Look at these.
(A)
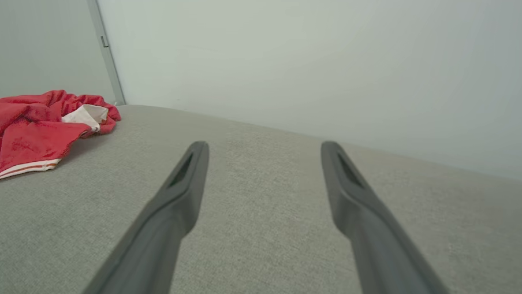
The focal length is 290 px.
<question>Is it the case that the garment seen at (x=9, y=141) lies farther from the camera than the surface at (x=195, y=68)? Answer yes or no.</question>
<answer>no</answer>
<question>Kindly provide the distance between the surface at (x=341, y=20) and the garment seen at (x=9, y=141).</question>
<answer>about 59.5 cm</answer>
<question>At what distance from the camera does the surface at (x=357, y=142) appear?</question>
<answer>about 62.8 cm</answer>
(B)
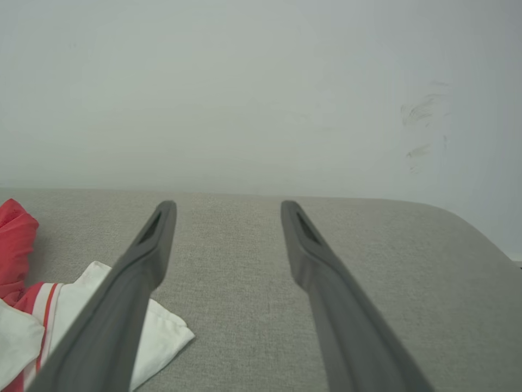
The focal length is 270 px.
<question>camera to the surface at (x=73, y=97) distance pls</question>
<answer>about 54.8 cm</answer>
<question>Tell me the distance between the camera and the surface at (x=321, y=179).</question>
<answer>about 65.2 cm</answer>
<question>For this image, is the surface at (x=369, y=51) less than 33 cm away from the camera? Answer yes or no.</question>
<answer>no</answer>
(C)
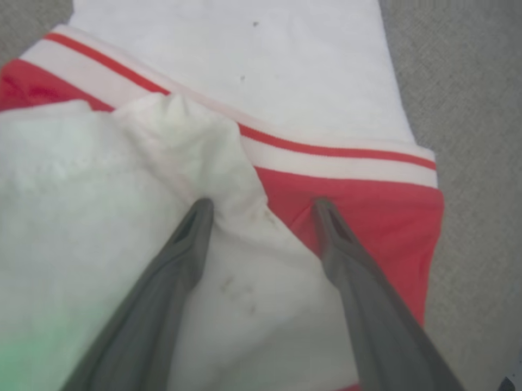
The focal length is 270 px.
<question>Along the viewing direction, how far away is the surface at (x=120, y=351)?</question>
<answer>about 5.7 cm</answer>
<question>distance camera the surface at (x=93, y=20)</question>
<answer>about 9.9 cm</answer>
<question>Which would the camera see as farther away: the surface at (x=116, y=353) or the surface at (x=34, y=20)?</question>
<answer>the surface at (x=34, y=20)</answer>
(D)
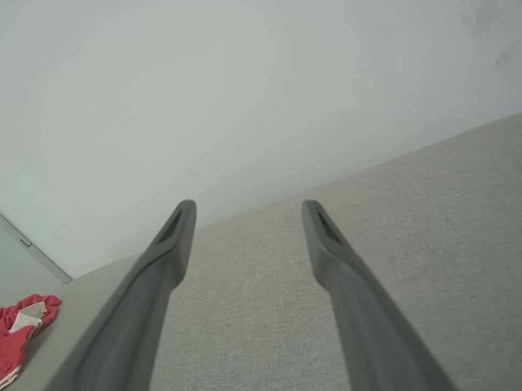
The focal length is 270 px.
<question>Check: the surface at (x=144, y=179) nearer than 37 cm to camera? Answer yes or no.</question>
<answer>no</answer>
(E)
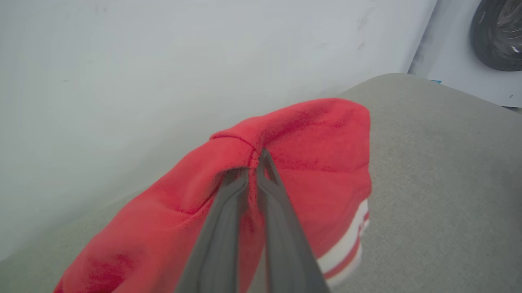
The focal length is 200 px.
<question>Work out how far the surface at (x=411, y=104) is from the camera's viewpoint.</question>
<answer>about 46.8 cm</answer>
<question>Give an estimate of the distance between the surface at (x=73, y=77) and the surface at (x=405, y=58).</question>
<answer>about 113.8 cm</answer>
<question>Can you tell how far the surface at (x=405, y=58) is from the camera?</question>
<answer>about 86.0 cm</answer>
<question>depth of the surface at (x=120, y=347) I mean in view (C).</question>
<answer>about 5.8 cm</answer>
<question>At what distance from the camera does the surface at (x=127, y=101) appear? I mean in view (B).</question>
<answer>about 55.7 cm</answer>
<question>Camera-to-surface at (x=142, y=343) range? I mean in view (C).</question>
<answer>about 6.0 cm</answer>
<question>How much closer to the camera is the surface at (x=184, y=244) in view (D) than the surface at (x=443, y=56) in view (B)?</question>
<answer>44.9 cm</answer>
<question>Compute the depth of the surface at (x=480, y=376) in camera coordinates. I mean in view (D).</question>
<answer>about 16.5 cm</answer>
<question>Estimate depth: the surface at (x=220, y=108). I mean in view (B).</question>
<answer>about 57.1 cm</answer>
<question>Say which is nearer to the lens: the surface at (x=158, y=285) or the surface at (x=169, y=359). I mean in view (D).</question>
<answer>the surface at (x=158, y=285)</answer>
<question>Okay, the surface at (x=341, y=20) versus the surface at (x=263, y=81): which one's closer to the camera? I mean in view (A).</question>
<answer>the surface at (x=341, y=20)</answer>
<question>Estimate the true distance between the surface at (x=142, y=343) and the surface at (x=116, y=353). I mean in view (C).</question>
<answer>about 0.5 cm</answer>
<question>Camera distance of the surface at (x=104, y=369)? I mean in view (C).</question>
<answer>about 5.4 cm</answer>
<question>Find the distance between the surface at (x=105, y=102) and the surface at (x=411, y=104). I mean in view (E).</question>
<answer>about 67.7 cm</answer>
